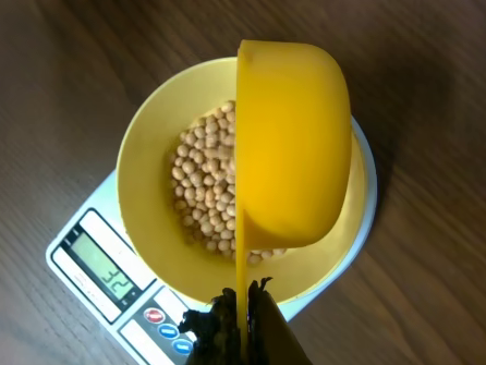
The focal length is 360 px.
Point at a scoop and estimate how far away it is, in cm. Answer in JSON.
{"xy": [293, 112], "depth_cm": 9.1}
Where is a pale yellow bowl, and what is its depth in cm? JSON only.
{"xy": [194, 270], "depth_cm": 19.0}
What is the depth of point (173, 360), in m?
0.244
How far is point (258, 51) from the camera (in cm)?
9.6
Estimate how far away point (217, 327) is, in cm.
7.9
